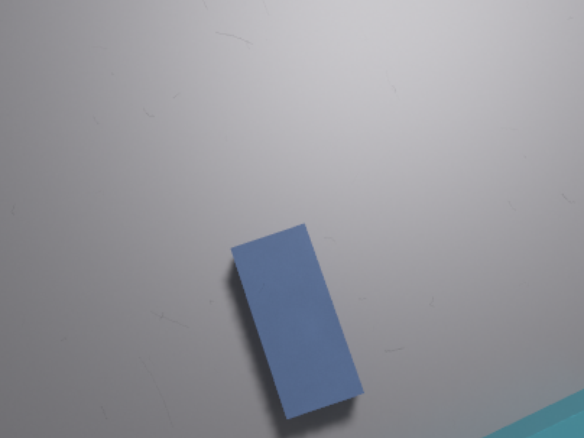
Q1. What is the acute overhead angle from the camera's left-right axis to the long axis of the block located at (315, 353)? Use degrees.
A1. 71°.

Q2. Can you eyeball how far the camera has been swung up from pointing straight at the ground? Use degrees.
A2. 9°.

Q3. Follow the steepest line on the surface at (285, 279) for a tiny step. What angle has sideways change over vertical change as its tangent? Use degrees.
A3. 90°.

